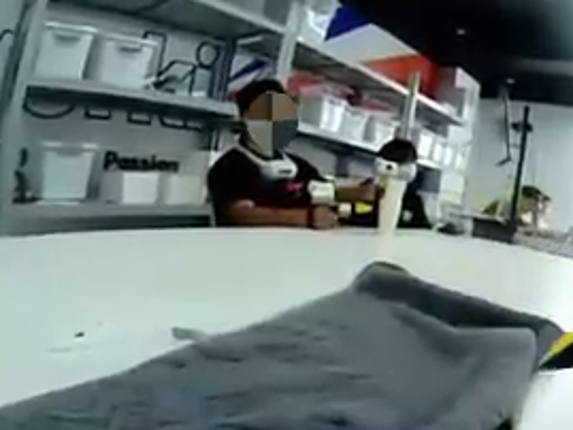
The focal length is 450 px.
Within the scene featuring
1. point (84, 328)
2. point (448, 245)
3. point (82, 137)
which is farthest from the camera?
point (82, 137)

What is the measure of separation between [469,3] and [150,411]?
4.218m

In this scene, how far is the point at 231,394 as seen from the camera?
0.270m

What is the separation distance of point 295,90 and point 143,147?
1390mm

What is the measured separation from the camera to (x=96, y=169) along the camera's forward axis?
2.574 meters

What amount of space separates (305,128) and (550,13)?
2.509 meters

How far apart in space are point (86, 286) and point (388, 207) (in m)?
1.169

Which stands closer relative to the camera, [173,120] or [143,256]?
[143,256]

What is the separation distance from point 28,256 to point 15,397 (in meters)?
0.492

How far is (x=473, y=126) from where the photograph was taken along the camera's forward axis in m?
5.365

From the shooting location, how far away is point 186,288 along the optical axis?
554 millimetres

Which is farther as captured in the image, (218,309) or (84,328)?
(218,309)

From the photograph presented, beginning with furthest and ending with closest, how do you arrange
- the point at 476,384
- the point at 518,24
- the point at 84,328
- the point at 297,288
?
the point at 518,24
the point at 297,288
the point at 84,328
the point at 476,384

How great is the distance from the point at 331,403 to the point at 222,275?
39.8 centimetres

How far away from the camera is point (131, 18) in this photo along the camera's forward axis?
2.506 m

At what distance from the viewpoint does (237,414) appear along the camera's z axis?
0.246 metres

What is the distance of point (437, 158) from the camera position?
4.405m

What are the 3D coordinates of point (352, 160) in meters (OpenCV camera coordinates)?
(0.611, -0.521, 4.256)

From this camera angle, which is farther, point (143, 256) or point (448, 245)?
point (448, 245)

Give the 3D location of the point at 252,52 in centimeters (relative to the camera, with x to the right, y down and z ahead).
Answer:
(-29.7, -121.1, 322.0)

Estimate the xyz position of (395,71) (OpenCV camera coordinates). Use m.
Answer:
(1.105, -1.600, 4.678)

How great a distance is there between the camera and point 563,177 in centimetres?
498.2

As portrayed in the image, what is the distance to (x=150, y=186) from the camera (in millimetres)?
2301
